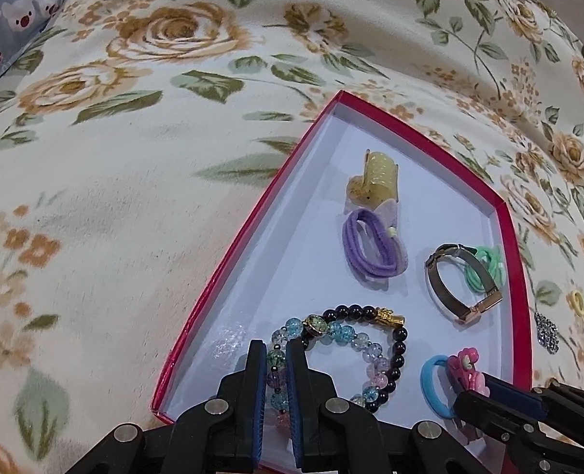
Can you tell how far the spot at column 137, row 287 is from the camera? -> ~5.7 inches
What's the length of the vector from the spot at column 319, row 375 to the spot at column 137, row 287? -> ~4.3 inches
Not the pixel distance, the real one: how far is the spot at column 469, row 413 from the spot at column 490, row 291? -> ~3.9 inches
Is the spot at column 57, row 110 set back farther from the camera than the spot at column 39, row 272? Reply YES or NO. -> YES
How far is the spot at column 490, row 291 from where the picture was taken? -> ~7.3 inches
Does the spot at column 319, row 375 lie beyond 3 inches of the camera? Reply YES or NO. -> YES
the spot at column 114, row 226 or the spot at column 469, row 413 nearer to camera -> the spot at column 469, row 413
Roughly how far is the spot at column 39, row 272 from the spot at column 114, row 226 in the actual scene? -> ~2.4 inches
